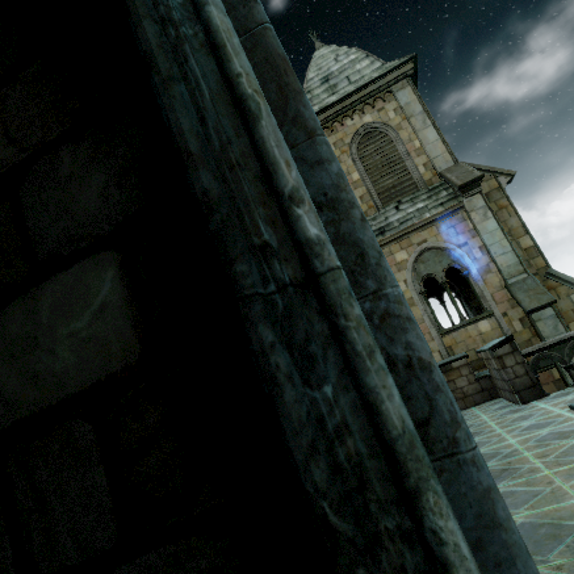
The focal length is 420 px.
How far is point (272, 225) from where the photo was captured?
85 cm

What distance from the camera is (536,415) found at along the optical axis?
362 inches

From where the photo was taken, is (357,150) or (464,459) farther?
(357,150)

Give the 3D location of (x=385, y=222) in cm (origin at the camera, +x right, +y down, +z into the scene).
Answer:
(380, -249, 1659)

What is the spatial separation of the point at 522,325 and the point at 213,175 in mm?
15813

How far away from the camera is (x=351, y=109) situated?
60.2 ft

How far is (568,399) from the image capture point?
9.56m

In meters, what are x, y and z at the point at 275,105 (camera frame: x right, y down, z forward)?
(-0.03, -0.44, 1.03)

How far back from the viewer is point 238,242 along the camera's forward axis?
2.62 feet

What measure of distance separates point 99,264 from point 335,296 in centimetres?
58

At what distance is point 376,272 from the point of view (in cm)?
89

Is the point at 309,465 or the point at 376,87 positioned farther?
the point at 376,87

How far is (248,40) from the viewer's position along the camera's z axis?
1087 mm

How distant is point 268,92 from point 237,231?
0.44 metres

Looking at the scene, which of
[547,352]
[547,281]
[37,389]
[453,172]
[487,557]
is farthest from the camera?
[453,172]

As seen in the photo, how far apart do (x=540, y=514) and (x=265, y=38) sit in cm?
532

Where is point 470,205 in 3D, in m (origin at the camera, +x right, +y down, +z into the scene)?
(6.60, -2.92, 15.53)

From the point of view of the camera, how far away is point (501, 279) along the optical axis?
1484cm

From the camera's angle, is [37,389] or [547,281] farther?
[547,281]

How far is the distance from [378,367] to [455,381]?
14860 mm

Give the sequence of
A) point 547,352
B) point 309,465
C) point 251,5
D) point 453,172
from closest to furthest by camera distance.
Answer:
point 309,465
point 251,5
point 547,352
point 453,172

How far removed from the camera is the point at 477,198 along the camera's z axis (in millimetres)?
15505

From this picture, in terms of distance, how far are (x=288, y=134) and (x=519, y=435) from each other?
890 cm
